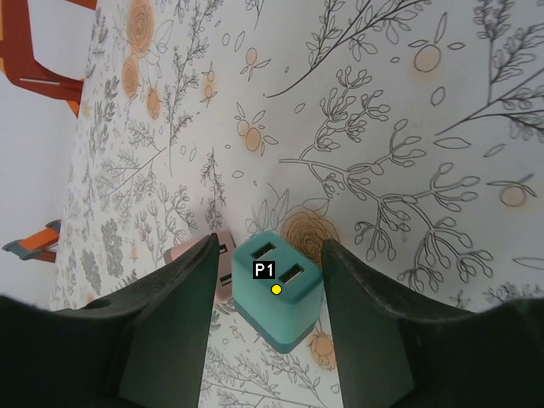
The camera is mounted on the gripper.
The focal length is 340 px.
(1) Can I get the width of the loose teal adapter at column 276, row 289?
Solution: 2.0 inches
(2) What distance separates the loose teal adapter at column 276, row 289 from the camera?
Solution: 5.3 inches
